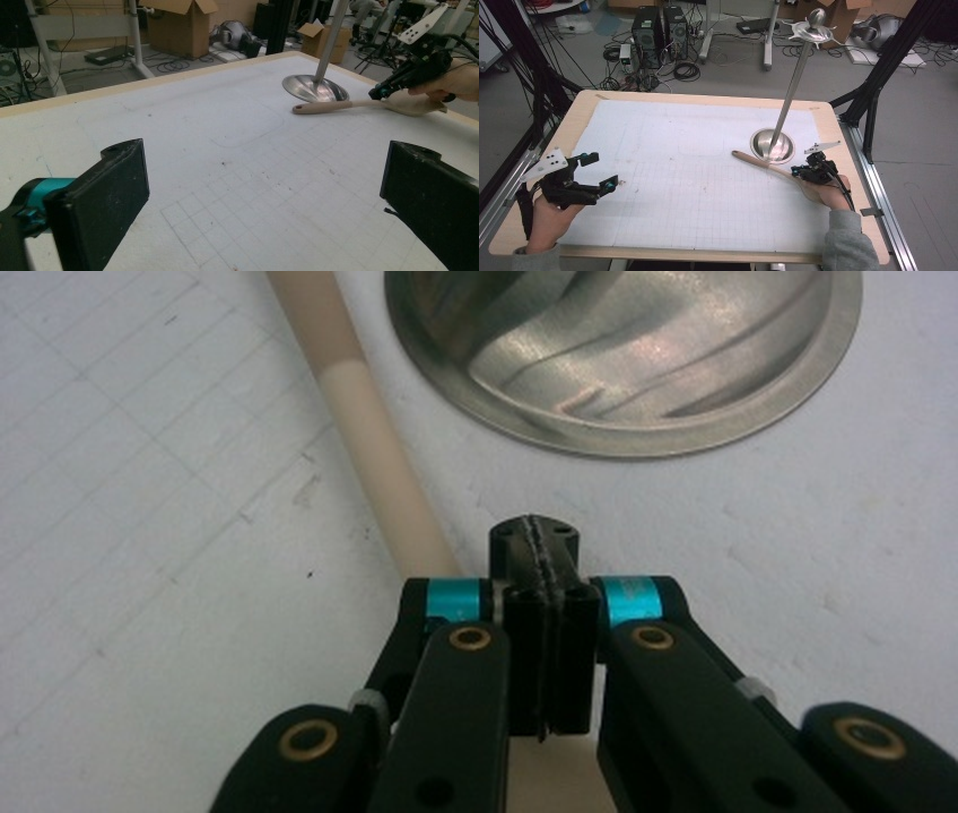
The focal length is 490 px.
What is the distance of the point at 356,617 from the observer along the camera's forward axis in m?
0.123

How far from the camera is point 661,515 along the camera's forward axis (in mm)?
128

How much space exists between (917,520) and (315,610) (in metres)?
0.155

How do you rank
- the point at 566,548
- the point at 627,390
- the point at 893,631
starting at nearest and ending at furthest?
the point at 566,548 → the point at 893,631 → the point at 627,390

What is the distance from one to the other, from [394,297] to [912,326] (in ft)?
0.515

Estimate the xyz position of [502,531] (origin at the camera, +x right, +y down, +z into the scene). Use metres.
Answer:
(0.005, -0.002, 0.096)

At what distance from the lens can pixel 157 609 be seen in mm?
127

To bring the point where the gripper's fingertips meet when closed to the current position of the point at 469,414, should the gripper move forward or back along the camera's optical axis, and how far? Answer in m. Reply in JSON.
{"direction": "forward", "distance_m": 0.030}

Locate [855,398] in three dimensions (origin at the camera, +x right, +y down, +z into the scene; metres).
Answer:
(0.106, -0.040, 0.138)

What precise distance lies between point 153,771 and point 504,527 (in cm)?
9.9

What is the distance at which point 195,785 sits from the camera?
0.110 meters

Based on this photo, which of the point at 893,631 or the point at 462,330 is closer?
the point at 893,631

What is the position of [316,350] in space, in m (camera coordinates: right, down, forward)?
(-0.048, -0.056, 0.145)

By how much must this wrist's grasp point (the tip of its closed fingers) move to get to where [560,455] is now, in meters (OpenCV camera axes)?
(0.014, -0.031, 0.024)

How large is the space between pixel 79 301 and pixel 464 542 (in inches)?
6.29

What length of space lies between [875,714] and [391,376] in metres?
0.137

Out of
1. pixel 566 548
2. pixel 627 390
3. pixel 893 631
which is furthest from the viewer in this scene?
pixel 627 390

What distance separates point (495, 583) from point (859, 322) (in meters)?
0.147

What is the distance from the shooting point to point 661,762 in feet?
0.185

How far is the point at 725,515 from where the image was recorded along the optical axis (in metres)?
0.127

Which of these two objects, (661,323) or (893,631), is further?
(661,323)

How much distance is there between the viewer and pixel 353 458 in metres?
0.135

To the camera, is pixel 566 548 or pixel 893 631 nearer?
pixel 566 548

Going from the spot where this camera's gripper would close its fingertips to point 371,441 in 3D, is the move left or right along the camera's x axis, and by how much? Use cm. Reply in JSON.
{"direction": "left", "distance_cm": 3.8}

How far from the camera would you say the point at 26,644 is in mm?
125

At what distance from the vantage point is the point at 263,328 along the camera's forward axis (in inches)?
6.23

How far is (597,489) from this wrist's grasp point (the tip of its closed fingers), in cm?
3.7
